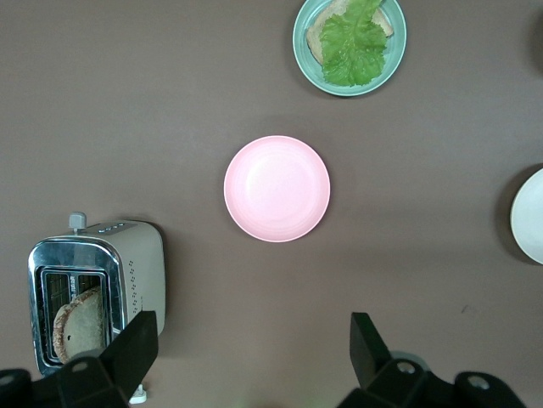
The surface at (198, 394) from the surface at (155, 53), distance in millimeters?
692 mm
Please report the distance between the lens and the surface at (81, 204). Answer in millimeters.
655 mm
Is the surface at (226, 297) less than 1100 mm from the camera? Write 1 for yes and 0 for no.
1
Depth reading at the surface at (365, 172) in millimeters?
616 mm
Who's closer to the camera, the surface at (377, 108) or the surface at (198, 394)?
the surface at (377, 108)
